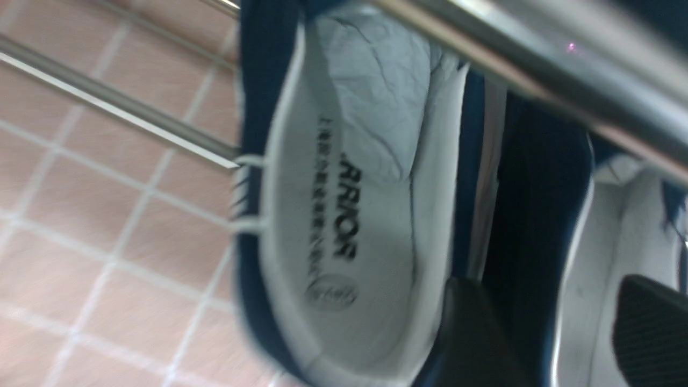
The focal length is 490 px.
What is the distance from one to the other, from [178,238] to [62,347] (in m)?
0.07

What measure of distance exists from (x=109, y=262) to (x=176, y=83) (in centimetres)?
9.9

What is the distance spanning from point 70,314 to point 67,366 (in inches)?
0.97

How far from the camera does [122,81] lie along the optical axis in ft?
0.84

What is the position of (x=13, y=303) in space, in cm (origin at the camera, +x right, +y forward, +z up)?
(-16.0, 23.6, -5.2)

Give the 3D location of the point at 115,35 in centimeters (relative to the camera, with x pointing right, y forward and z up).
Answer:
(-12.2, 25.9, 8.6)

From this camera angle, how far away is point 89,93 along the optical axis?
253 mm

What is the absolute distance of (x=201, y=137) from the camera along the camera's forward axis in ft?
0.85

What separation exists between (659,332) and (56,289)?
249 mm

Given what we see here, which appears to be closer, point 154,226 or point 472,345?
point 472,345

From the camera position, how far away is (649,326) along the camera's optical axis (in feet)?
0.35

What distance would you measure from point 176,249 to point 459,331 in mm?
193

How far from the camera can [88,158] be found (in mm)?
250

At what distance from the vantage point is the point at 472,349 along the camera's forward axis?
8.5cm

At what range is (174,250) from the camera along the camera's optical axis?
0.25m

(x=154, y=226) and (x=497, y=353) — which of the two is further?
(x=154, y=226)

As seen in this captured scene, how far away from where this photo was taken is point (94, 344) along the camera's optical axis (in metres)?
0.24

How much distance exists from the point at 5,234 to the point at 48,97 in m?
0.07

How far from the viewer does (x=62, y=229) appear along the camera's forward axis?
0.24m

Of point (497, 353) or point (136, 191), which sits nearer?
point (497, 353)

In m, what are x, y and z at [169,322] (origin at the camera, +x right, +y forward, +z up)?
(-0.089, 0.247, -0.064)
